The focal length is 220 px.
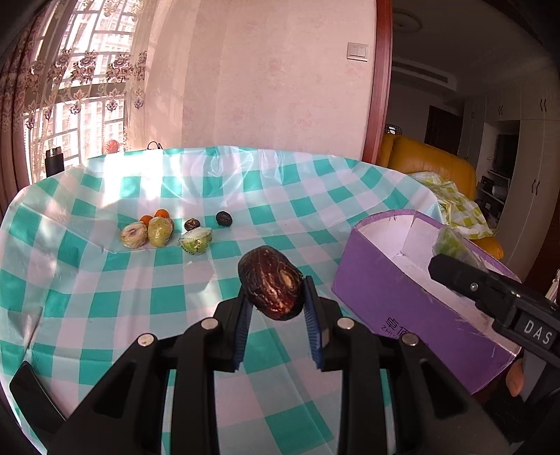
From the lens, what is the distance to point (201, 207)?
518 millimetres

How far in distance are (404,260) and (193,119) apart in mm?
1021

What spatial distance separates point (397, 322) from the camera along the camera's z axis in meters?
0.219

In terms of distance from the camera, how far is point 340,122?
2.569 ft

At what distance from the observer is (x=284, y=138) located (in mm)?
916

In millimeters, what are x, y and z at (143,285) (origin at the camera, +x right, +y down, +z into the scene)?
(-220, 89, 293)

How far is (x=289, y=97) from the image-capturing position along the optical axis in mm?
823

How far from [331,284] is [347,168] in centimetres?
41.0

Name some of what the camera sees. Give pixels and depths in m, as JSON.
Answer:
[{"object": "dark brown fruit", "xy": [270, 282], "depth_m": 0.096}, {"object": "desk", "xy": [105, 280], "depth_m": 0.279}]

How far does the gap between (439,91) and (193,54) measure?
4.865 m

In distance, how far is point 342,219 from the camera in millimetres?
526

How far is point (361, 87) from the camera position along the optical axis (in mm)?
683

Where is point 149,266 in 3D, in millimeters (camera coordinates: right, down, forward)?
(-232, 65, 334)

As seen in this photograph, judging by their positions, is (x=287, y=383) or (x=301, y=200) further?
(x=301, y=200)

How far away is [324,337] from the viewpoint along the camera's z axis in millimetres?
72

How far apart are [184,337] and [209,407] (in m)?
0.031

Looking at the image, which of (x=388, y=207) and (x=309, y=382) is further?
(x=388, y=207)

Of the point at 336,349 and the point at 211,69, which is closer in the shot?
the point at 336,349
